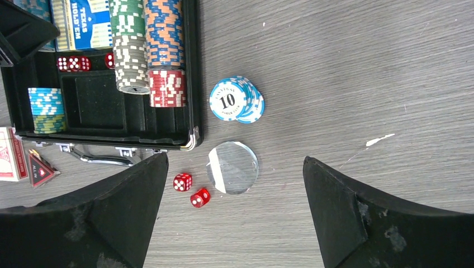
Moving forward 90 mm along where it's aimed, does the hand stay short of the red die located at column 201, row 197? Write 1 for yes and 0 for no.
0

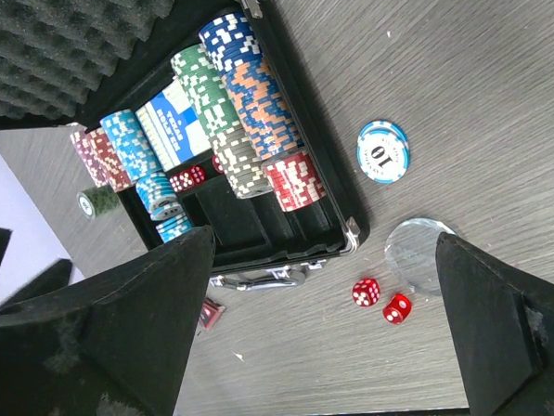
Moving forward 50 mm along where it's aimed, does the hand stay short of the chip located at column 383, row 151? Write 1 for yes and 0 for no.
1

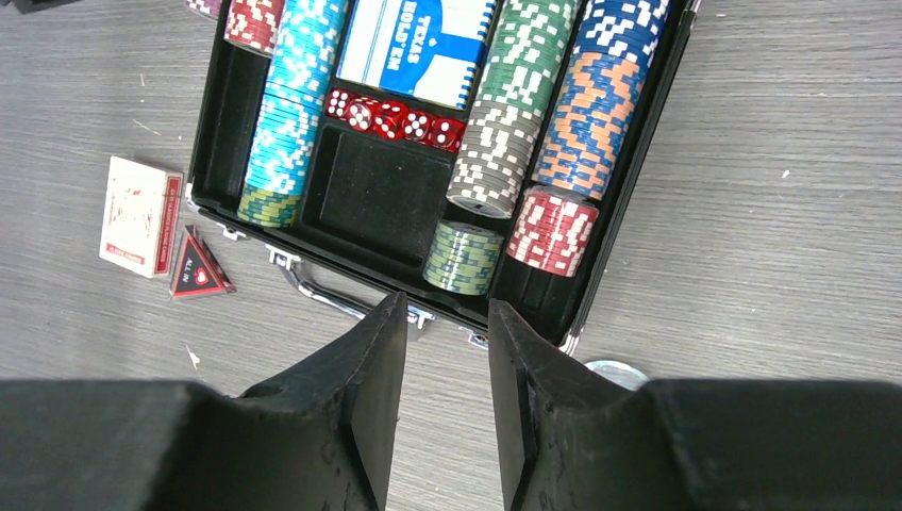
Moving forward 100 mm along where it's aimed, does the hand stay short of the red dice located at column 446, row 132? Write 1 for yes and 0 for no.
1

